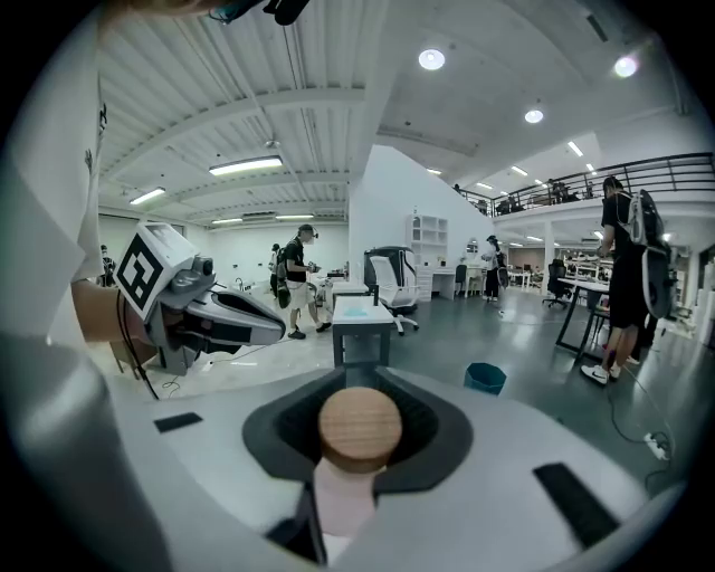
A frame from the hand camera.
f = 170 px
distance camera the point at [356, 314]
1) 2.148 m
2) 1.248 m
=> 2)
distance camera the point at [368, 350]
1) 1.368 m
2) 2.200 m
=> 1)
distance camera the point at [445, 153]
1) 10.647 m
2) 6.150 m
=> 2)
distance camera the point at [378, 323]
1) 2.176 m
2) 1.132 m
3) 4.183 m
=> 2)
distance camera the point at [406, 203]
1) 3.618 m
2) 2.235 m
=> 1)
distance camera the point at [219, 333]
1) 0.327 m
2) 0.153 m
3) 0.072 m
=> 2)
